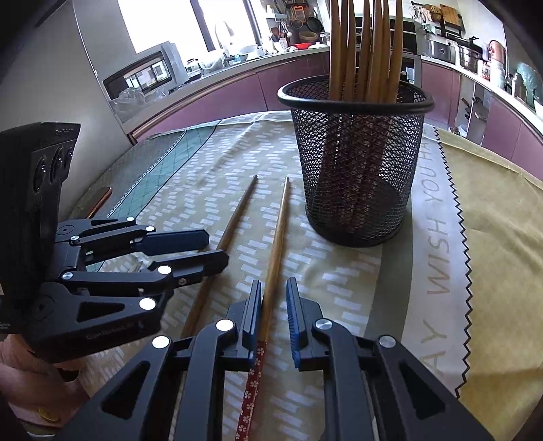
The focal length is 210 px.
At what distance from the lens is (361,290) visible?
0.12m

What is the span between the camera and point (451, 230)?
119 mm

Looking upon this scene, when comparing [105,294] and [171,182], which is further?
[171,182]

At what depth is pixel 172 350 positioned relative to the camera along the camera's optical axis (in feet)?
0.20

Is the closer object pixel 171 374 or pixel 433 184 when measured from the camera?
pixel 171 374

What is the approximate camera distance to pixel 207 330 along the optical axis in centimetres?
7.3

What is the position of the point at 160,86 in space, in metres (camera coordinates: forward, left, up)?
(0.605, 0.466, 0.614)

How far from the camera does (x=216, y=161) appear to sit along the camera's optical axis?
24.9 cm

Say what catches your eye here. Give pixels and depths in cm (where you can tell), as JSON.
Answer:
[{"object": "black mesh basket", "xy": [356, 169]}, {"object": "darker chopstick", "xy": [234, 220], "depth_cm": 17.6}, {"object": "lighter chopstick", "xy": [278, 237], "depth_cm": 15.0}]

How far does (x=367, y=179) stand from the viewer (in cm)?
9.6

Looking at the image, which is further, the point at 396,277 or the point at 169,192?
the point at 169,192

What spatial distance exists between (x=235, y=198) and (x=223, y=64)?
59.50 inches

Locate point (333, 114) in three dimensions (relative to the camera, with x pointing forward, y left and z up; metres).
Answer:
(0.073, -0.025, 0.050)

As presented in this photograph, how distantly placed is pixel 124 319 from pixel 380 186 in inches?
5.42

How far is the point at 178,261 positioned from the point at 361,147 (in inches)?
4.68

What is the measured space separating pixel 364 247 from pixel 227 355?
11.0cm

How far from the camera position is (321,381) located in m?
0.09

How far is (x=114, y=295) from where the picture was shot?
3.21 inches
